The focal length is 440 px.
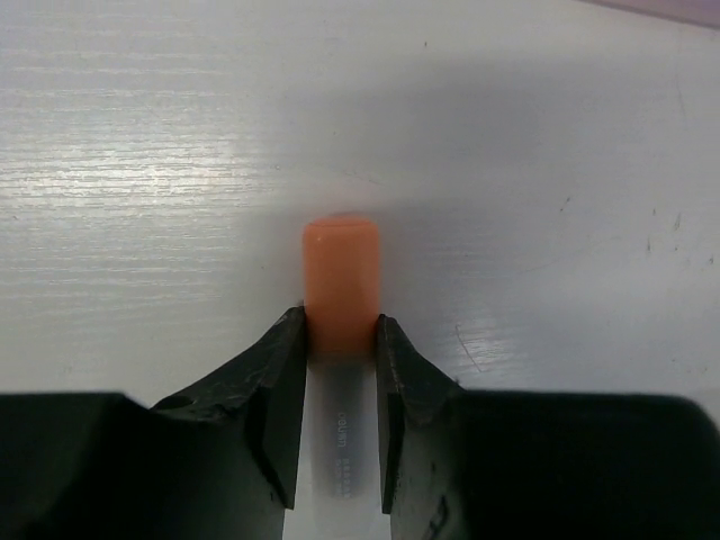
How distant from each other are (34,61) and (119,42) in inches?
0.93

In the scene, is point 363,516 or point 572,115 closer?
point 572,115

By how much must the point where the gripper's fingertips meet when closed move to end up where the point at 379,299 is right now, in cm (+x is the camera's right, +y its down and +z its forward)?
(1.3, -0.8, 0.1)

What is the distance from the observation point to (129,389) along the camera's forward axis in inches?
5.80

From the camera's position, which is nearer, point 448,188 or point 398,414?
point 398,414

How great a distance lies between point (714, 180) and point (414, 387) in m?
0.147

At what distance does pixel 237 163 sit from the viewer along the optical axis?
134 mm

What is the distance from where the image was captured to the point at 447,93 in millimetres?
136

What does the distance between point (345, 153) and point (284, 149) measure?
19 millimetres

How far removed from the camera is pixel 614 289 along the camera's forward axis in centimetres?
16.1

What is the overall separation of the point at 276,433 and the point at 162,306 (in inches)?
2.87

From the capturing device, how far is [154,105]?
12.7 centimetres

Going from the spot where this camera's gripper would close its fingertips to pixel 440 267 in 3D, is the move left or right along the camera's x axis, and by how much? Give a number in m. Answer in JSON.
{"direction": "right", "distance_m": 0.033}

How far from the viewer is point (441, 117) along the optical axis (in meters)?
0.138

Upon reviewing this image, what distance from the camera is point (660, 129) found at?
0.148m

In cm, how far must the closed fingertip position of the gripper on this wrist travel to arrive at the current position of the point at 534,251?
7.1

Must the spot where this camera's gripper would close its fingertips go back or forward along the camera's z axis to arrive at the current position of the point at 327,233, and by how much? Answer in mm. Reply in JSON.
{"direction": "back", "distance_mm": 19}

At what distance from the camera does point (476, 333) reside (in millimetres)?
158

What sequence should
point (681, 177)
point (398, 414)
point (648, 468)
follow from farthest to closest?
point (681, 177)
point (398, 414)
point (648, 468)

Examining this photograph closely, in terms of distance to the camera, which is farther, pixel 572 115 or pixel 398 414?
pixel 572 115

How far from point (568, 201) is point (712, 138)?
5.5 cm

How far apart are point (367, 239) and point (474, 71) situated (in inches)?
2.43

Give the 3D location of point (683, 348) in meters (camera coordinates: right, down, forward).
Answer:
(0.127, 0.029, 0.171)

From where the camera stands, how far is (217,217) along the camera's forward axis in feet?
0.450

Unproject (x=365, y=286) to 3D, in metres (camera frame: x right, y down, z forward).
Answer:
(0.002, 0.004, 0.137)

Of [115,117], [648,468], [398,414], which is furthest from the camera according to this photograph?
[115,117]

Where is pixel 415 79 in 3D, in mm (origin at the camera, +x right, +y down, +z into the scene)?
(17, -59, 134)
